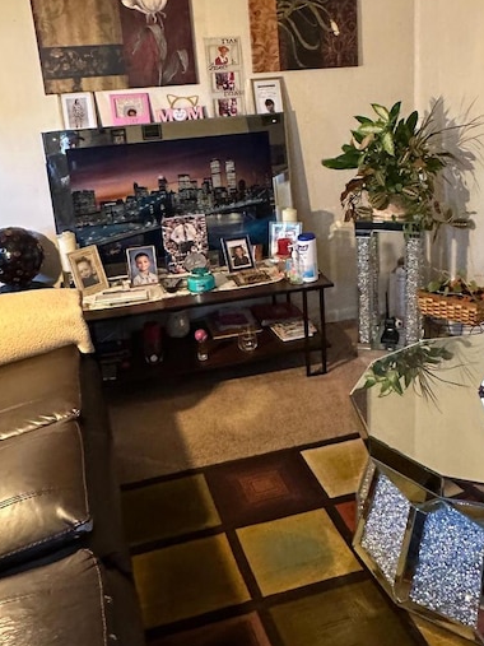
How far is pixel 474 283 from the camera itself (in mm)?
3318

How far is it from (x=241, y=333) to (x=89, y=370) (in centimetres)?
97

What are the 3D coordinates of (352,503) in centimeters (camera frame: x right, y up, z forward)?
(37, -60, 233)

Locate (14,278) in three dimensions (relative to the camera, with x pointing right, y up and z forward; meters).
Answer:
(-0.99, 0.20, 3.16)

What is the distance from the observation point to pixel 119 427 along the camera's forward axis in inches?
119

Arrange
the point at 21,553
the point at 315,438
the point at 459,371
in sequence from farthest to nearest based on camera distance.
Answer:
the point at 315,438
the point at 459,371
the point at 21,553

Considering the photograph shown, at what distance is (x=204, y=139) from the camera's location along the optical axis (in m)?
3.37

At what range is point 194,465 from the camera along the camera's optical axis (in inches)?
105

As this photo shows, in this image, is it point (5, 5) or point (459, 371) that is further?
point (5, 5)

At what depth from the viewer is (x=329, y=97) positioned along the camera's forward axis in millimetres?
3546

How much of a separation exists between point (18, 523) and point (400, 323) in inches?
92.0

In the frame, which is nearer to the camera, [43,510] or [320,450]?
[43,510]

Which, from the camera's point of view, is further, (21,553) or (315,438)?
(315,438)

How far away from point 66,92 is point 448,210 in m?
1.95

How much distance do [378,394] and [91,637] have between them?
1.17 meters

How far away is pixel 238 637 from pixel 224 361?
1.52m

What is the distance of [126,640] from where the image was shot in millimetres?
1334

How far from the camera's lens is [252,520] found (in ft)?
7.59

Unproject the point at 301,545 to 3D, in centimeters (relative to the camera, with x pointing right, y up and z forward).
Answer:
(18, -68, 217)

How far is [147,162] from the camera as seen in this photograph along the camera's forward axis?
334cm

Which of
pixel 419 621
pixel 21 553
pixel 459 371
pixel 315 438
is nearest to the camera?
pixel 21 553

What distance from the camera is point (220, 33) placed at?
11.0 feet

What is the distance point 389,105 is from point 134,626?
303 cm
